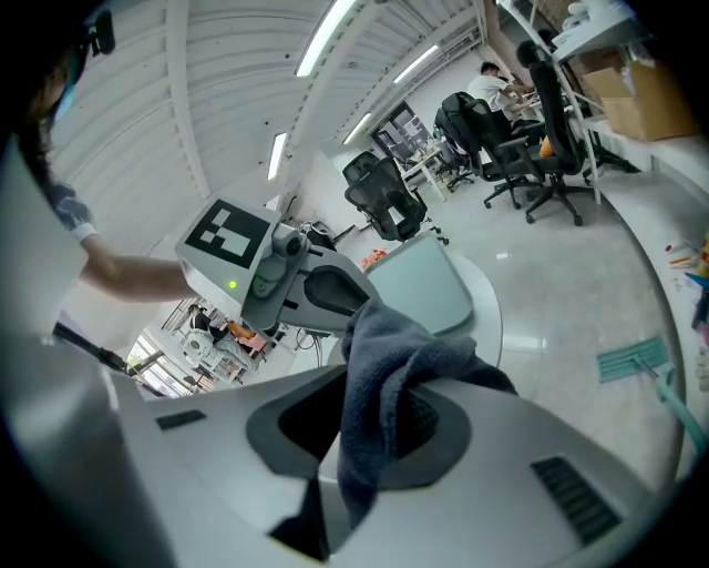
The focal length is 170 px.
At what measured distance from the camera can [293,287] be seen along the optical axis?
0.481 ft

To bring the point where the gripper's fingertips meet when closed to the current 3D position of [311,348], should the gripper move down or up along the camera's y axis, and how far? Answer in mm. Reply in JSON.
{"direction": "down", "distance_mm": 126}

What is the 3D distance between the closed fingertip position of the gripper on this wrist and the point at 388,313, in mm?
42

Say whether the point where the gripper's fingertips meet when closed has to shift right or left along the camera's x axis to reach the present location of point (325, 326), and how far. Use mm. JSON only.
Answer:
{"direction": "left", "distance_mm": 23}

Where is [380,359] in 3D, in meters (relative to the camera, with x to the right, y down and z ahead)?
(0.010, 0.038, 0.078)

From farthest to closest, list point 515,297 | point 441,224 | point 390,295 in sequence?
point 441,224, point 515,297, point 390,295

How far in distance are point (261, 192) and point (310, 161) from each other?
153.4 cm

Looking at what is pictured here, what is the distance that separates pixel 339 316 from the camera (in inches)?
5.87

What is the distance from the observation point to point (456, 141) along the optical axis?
1.079 meters

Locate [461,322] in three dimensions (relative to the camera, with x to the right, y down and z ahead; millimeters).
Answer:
(123, 48, 182)

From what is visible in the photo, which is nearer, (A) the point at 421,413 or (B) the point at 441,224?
(A) the point at 421,413

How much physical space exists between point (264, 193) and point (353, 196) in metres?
3.675

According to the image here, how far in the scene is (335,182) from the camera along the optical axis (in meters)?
4.029

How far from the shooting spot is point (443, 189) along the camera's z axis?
111.10 inches

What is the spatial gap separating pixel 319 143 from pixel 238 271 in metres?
4.993

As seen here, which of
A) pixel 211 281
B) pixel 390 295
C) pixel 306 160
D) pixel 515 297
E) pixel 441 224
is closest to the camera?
pixel 211 281

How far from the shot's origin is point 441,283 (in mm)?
274

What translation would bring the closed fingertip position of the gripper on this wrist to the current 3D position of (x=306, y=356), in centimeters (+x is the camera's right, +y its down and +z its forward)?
(-13.9, 14.8, 31.7)

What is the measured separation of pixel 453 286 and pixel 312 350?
1.207 feet

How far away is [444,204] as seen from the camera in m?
2.333

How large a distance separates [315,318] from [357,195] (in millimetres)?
1445

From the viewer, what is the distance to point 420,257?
0.387 metres

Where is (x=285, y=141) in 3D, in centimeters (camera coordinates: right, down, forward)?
(-122.9, -233.4, 214.3)

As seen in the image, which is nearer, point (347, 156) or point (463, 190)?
point (463, 190)

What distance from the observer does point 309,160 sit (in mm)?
3831

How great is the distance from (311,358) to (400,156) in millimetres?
3338

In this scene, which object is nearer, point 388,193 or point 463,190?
point 388,193
